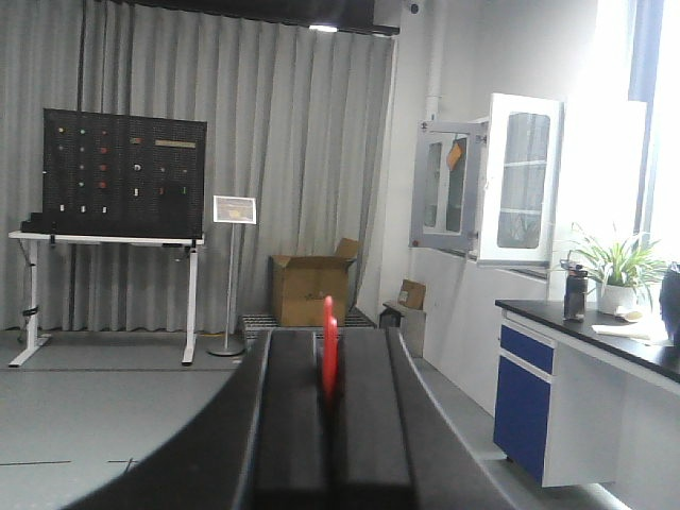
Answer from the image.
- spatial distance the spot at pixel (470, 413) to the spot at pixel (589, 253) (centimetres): 118
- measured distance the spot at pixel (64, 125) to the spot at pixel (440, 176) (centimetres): 242
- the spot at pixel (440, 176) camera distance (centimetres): 356
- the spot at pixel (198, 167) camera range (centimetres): 342
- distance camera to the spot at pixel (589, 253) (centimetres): 233
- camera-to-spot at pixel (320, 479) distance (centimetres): 7
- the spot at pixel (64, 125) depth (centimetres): 324
